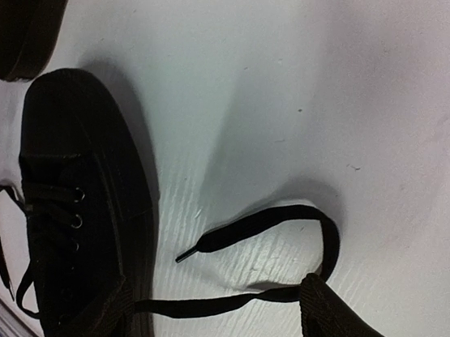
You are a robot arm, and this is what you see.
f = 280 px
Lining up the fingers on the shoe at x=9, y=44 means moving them 6 in left and 3 in up.
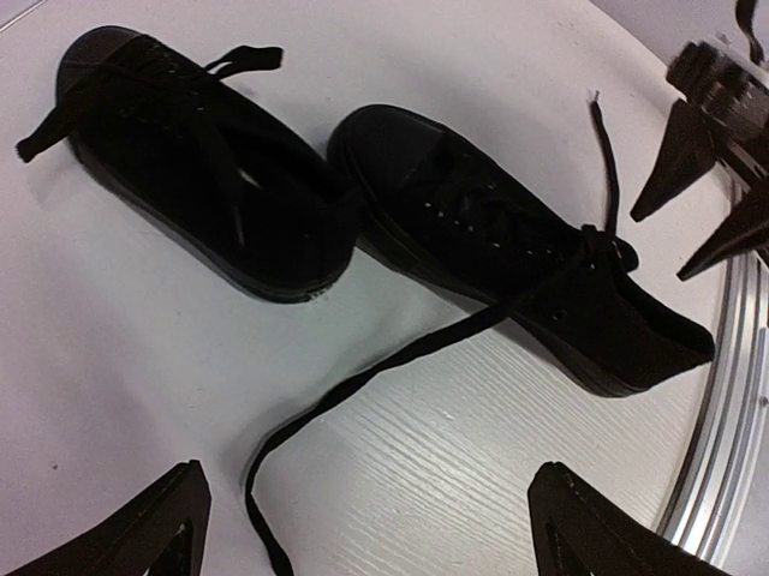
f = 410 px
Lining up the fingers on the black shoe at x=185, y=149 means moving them 3 in left and 3 in up.
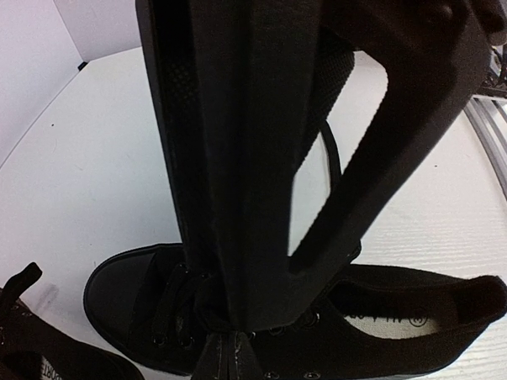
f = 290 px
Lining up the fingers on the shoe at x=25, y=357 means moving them 5 in left and 3 in down.
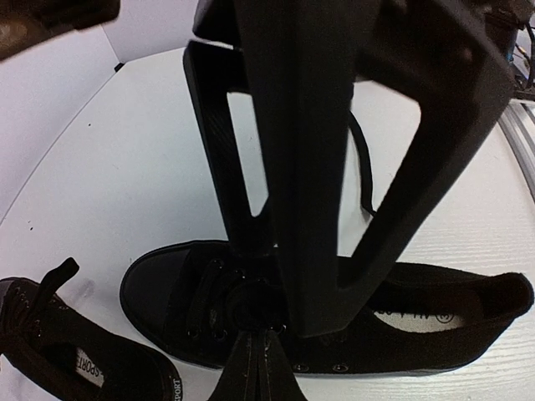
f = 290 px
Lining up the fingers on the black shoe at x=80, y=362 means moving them 6 in left and 4 in down.
